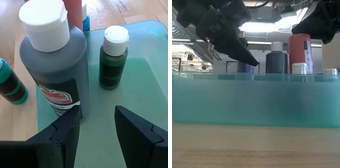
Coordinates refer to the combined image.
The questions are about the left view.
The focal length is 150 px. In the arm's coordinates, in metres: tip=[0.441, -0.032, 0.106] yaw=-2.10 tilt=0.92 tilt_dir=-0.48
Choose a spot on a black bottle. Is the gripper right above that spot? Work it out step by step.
Black bottle: at (53, 70)
Where the gripper would land: (95, 144)
Gap right in the picture: about -0.027 m
Gap up in the picture: about 0.019 m
Picture right, in the arm's axes = (cos(yaw), sin(yaw)) = (cos(-2.10), sin(-2.10)) = (-0.505, -0.863)
Picture up, in the arm's axes = (-sin(yaw), cos(yaw)) = (0.863, -0.505)
Move = gap right * picture right + gap up * picture up = -0.027 * (-0.505, -0.863) + 0.019 * (0.863, -0.505) = (0.030, 0.014) m
New position = tip + move = (0.441, -0.032) + (0.030, 0.014) = (0.471, -0.018) m
Distance to move = sqrt(0.030^2 + 0.014^2) = 0.033 m
Lined up (within 0.02 m)? 0.033 >= 0.02, so no
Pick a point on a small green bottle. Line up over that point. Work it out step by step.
Small green bottle: at (113, 59)
Where the gripper would land: (95, 144)
Gap right in the picture: about 0.024 m
Gap up in the picture: about 0.079 m
Picture right, in the arm's axes = (cos(yaw), sin(yaw)) = (cos(-2.10), sin(-2.10)) = (-0.505, -0.863)
Picture up, in the arm's axes = (-sin(yaw), cos(yaw)) = (0.863, -0.505)
Move = gap right * picture right + gap up * picture up = 0.024 * (-0.505, -0.863) + 0.079 * (0.863, -0.505) = (0.056, -0.061) m
New position = tip + move = (0.441, -0.032) + (0.056, -0.061) = (0.497, -0.093) m
Distance to move = sqrt(0.056^2 + (-0.061)^2) = 0.083 m
Lined up to begin with (within 0.02 m)? 0.083 >= 0.02, so no
